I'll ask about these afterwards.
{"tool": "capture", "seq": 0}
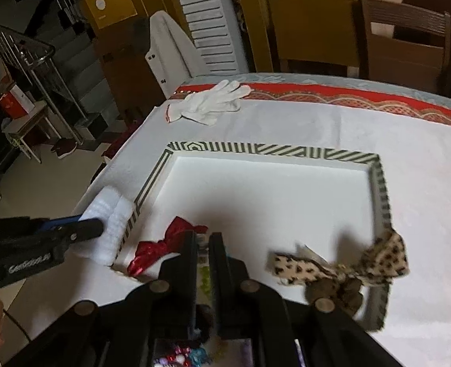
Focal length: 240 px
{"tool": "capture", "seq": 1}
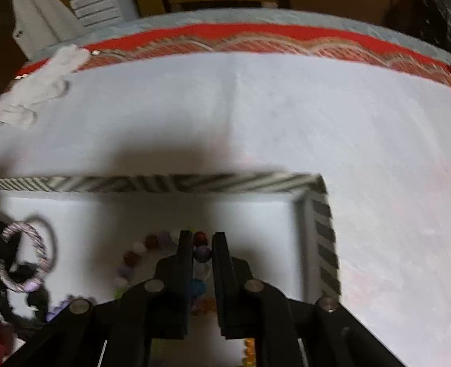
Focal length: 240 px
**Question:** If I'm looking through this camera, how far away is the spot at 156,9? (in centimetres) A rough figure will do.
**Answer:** 67 centimetres

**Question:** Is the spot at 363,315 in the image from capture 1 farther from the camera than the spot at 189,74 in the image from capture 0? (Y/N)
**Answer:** N

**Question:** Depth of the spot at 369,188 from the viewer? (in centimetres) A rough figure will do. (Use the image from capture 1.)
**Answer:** 16 centimetres

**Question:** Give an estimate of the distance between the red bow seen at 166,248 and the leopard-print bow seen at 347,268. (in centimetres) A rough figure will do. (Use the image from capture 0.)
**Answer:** 21 centimetres

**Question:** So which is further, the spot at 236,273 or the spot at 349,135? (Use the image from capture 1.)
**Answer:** The spot at 349,135

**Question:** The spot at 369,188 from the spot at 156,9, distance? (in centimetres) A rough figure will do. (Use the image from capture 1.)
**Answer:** 87 centimetres

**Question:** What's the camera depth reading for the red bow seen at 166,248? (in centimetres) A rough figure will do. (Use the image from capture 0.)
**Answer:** 29 centimetres

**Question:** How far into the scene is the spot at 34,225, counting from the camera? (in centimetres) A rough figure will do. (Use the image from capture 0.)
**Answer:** 17 centimetres

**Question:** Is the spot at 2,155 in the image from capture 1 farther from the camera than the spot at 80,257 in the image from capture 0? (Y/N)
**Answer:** N

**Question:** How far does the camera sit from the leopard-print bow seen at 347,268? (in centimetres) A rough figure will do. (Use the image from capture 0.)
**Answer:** 21 centimetres

